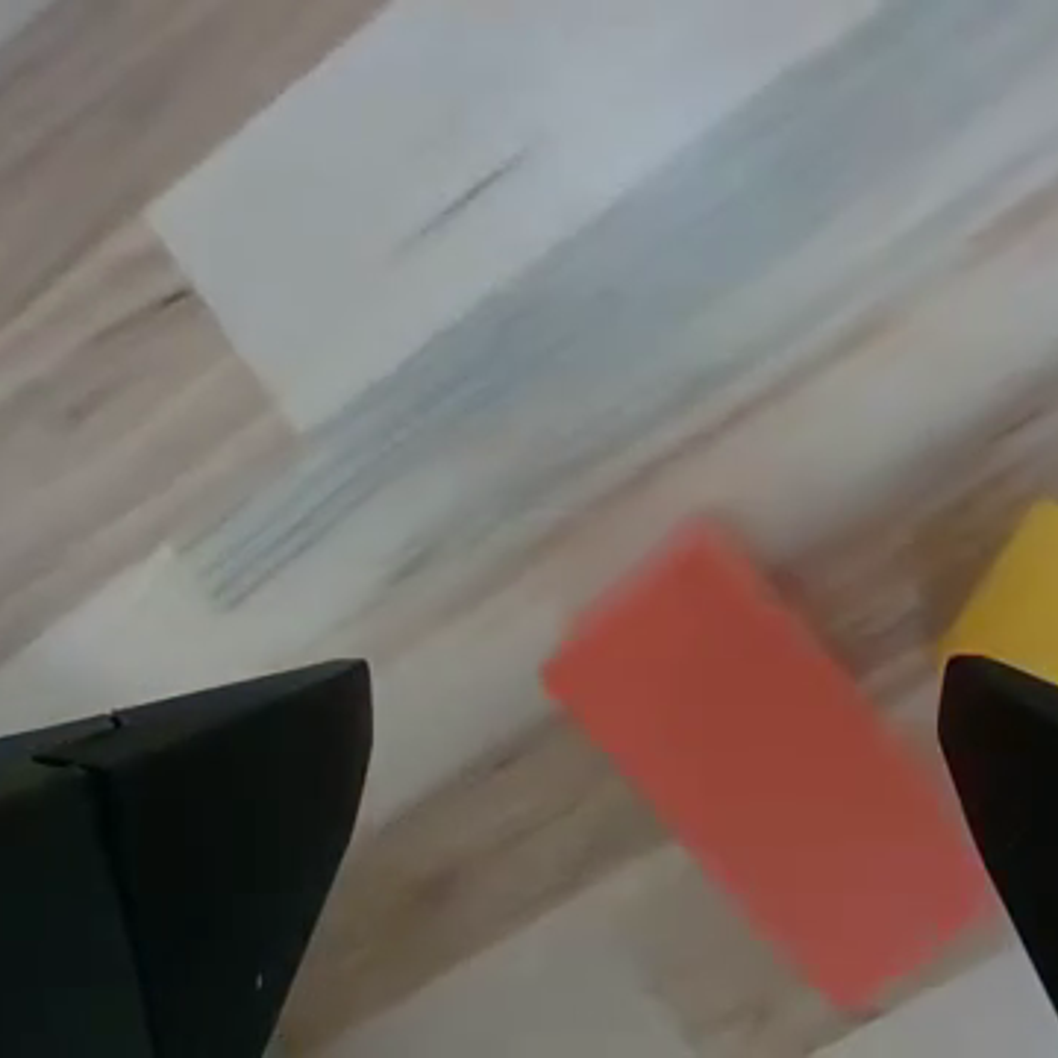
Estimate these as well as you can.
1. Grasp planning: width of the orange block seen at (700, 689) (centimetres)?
3.3 centimetres
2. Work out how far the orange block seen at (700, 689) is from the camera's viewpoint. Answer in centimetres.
13.3 centimetres
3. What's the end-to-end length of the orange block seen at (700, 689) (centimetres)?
6.9 centimetres
